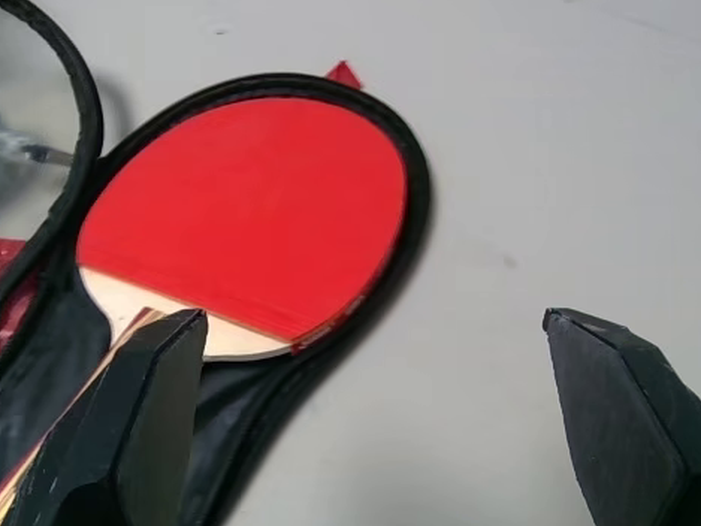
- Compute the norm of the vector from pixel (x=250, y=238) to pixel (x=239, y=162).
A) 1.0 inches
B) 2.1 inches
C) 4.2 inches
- B)
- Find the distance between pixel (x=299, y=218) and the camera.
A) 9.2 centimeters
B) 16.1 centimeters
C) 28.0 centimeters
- C)
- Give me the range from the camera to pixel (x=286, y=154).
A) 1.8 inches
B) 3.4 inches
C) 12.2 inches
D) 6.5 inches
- C)
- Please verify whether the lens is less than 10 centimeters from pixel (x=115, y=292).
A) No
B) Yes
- A)
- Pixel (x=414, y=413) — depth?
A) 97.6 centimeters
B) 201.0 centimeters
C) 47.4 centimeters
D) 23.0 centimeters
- D)
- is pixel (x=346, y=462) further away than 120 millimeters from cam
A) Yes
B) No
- A)
